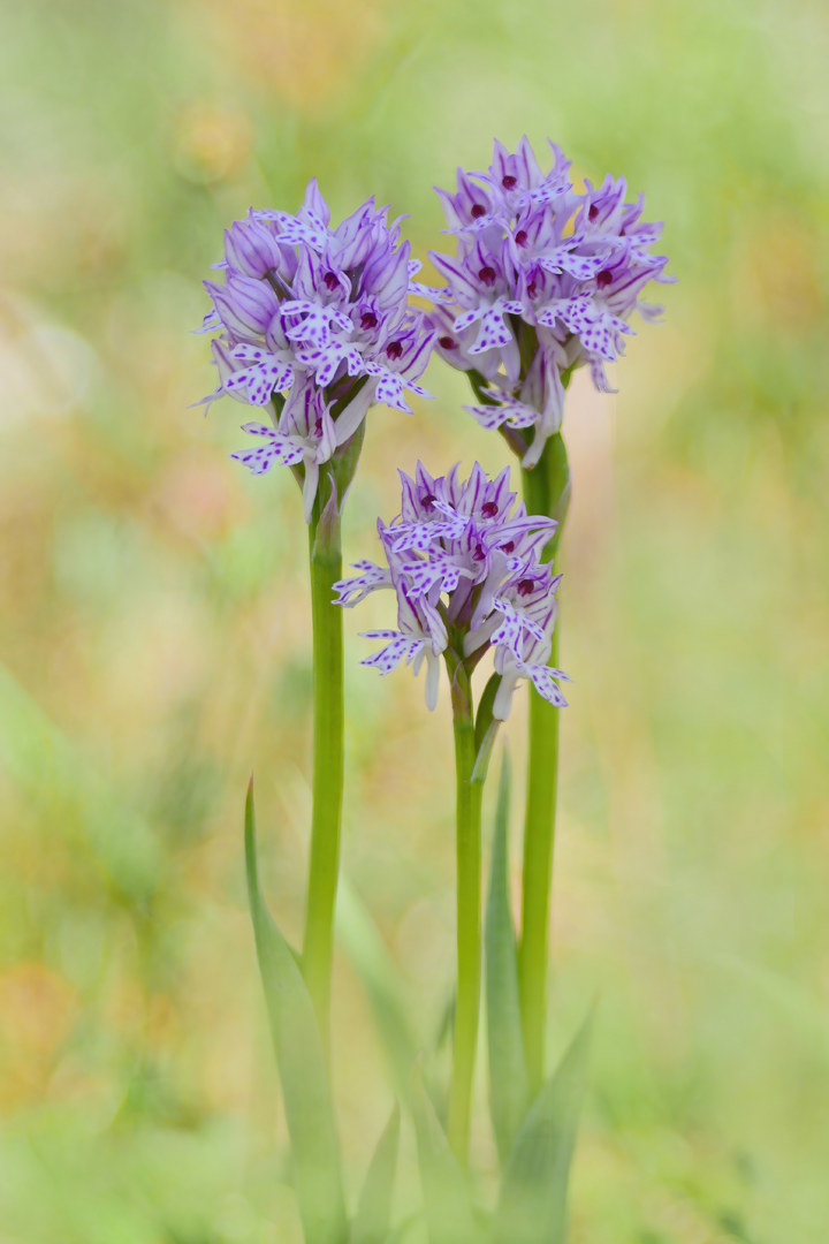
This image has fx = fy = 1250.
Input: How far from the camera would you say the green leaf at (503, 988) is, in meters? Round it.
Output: roughly 0.18 meters
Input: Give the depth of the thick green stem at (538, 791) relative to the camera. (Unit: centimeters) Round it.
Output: roughly 18 centimeters
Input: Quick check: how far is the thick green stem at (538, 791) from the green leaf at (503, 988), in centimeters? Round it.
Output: roughly 3 centimeters
